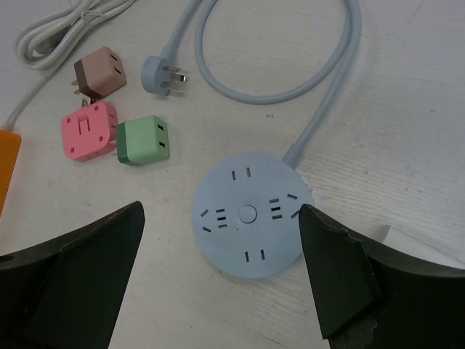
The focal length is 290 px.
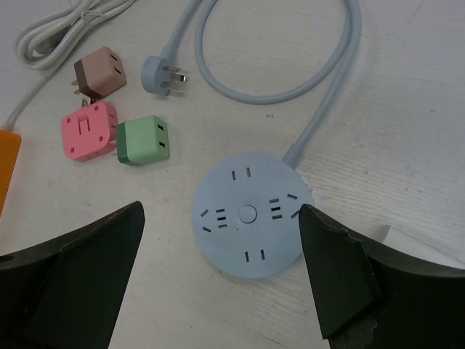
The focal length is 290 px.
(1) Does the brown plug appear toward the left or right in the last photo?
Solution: left
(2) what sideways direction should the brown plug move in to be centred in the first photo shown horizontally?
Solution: right
